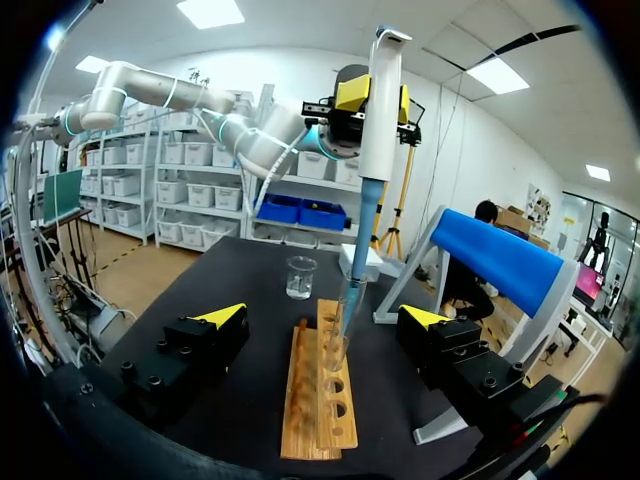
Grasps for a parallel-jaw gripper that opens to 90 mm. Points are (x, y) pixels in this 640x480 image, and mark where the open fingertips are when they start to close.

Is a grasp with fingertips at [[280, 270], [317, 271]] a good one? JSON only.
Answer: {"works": true}

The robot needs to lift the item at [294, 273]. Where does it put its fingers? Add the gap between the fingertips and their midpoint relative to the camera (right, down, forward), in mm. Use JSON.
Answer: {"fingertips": [[281, 271], [318, 276]], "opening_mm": 87, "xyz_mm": [-56, 90, 473]}

